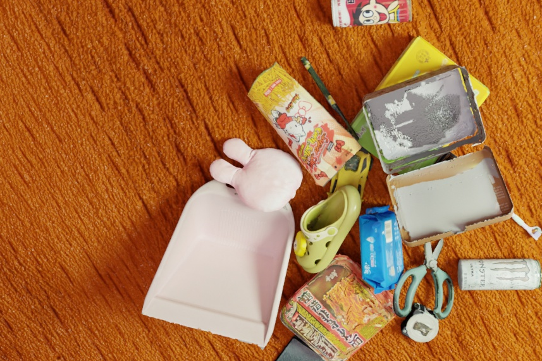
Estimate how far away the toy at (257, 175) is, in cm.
104.9
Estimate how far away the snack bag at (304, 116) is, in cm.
100.3
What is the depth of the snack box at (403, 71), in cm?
101.1
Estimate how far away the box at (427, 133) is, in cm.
92.8
